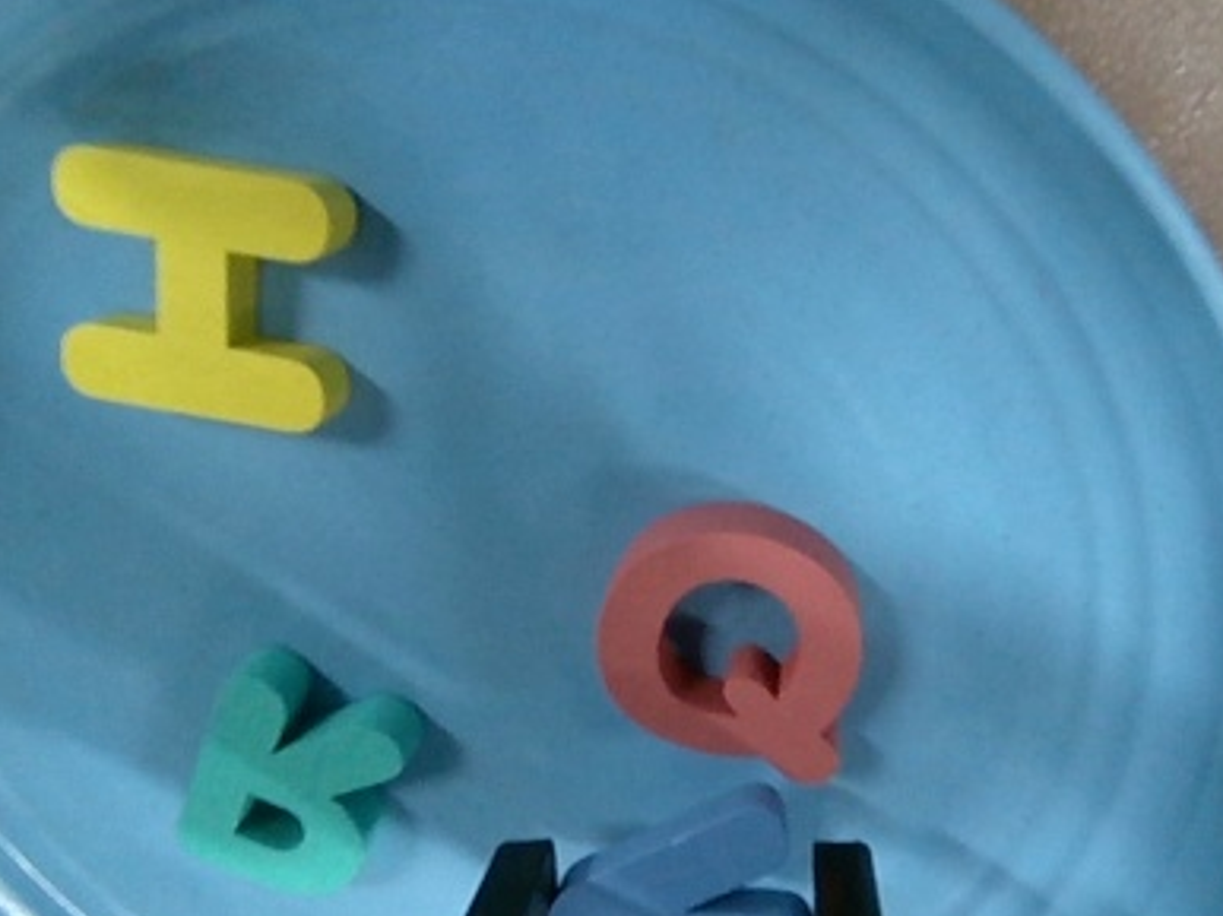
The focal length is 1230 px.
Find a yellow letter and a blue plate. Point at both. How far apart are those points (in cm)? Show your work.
Yellow letter: at (220, 213), depth ≈ 13.3 cm
Blue plate: at (746, 210), depth ≈ 13.7 cm
Difference in the image plane ≈ 5.7 cm
Depth difference = 13.7 − 13.3 = 0.4 cm
Total distance = √(difference in the image plane² + depth difference²) = √(5.7² + 0.4²) = 5.7 cm
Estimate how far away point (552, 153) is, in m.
0.136
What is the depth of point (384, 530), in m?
0.155
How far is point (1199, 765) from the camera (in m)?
0.147
